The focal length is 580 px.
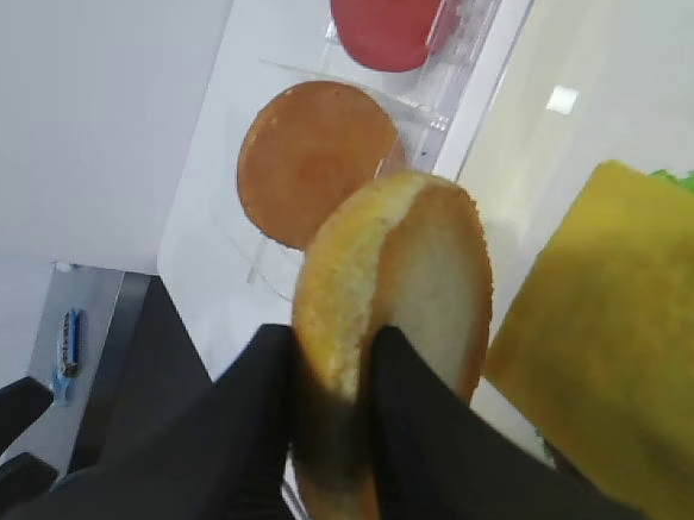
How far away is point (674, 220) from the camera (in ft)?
0.493

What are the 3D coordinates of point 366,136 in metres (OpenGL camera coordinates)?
(0.010, 0.065, -0.301)

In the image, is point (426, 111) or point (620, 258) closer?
point (620, 258)

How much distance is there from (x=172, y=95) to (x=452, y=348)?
0.601 m

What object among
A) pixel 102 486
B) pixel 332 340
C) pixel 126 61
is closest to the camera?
pixel 102 486

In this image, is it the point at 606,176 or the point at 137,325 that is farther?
the point at 137,325

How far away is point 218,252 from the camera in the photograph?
561mm

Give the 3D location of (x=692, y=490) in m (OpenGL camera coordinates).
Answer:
(0.080, -0.054, -0.140)

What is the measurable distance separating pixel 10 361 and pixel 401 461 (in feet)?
4.501

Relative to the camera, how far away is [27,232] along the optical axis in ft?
2.164

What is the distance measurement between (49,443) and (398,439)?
98.3cm

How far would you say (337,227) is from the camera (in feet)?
0.376

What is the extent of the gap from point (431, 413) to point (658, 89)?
0.188 meters

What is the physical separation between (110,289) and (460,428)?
0.803m

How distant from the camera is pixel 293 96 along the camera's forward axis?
0.940 feet

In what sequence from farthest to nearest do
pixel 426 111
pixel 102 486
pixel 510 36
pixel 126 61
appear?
1. pixel 126 61
2. pixel 426 111
3. pixel 510 36
4. pixel 102 486

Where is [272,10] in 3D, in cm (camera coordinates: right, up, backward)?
(-7.2, 24.0, -55.1)

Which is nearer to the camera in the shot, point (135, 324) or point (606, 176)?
point (606, 176)

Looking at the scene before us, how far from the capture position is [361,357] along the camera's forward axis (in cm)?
10.6

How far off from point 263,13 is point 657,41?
43.1cm

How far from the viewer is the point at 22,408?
1.037 feet

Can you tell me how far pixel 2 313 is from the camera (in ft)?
3.940

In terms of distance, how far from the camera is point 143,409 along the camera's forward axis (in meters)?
0.730
